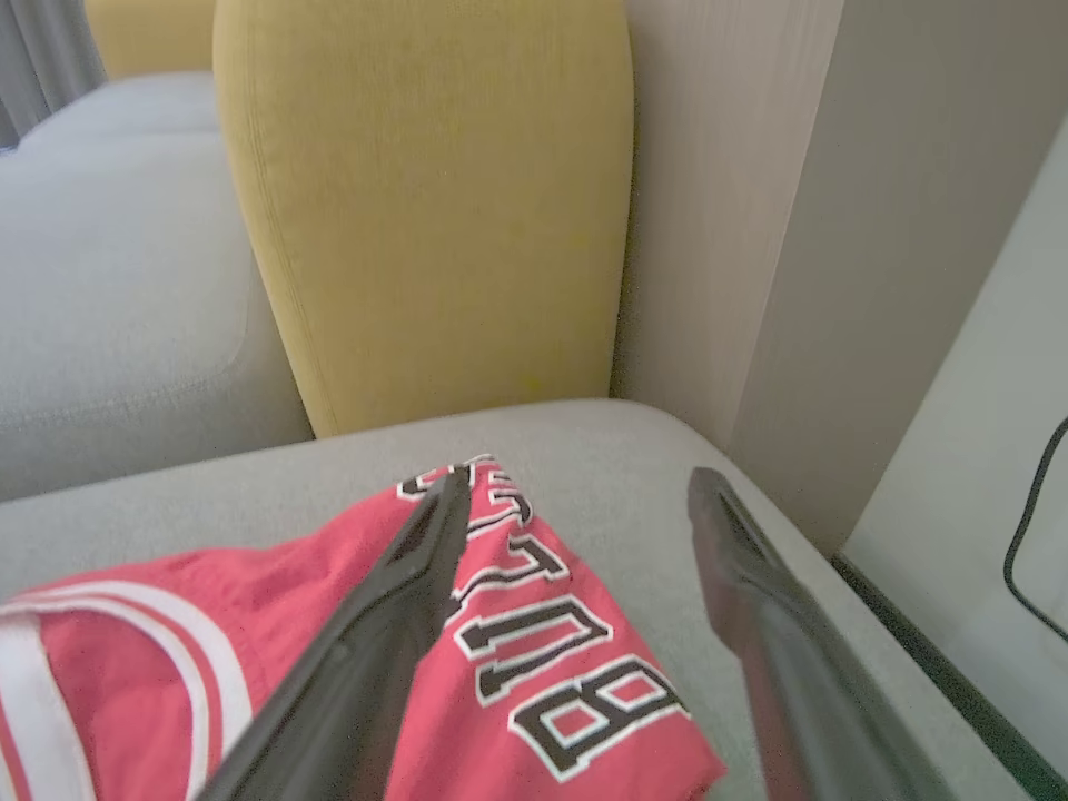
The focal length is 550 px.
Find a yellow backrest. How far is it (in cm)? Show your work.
Position in the image: (425, 211)
Edge pixels: (245, 219), (629, 219)
Size in pixels = 629 - 245 = 384 px
Real size ~ 29.6 cm
Distance = focal length * real size / size in pixels = 550 * 29.6 / 384 = 42.4 cm
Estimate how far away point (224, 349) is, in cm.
51.3
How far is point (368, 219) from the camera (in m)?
0.39
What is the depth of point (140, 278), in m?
0.57
